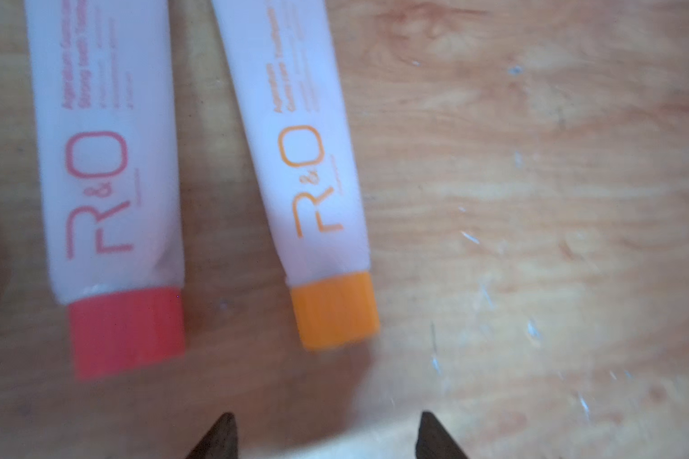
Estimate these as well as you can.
Which direction, left or right, is a sideways-moving arm going if it passes over the orange-capped tube at 310,181 before the red-capped tube at 108,181?
Left.

If a robot mixed up left and right and fetched what it thought was the right one of the red-capped tube at 108,181 and the orange-capped tube at 310,181 in this image, which would it bring, the orange-capped tube at 310,181 or the red-capped tube at 108,181?
The red-capped tube.

